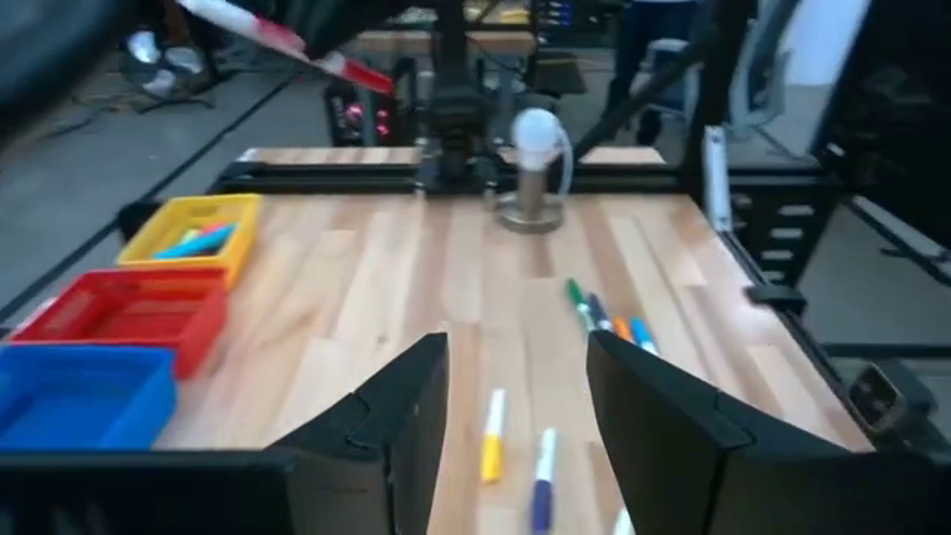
the blue-capped marker @ (642, 327) horizontal side vs hand = Right
the pink marker @ (278, 34) target offset from fingertips = Left: 4.4 in / up: 3.4 in / forward: 6.7 in
Wrist image vertical direction from the gripper axis for the yellow marker @ (497, 406) = Down
forward gap from the gripper tips along the gripper's axis to the blue-capped marker @ (642, 327) = 13.6 in
